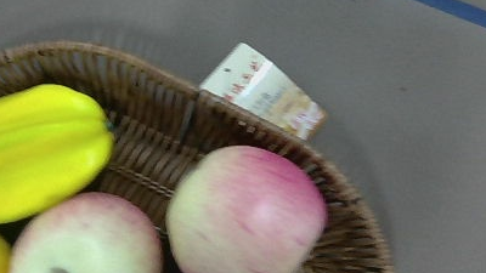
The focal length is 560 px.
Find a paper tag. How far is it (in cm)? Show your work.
Pixel: (246, 79)
Opposite edges: (221, 64), (325, 117)
Span in pixels = √((325 - 221)² + (117 - 64)²) = 117 px
Real span ≈ 7.3 cm
Distance from the camera = focal length · real span / span in pixels = 560 · 7.3 / 117 = 34.9 cm
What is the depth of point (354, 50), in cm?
35.5
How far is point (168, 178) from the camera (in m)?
0.35
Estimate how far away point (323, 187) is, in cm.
31.5
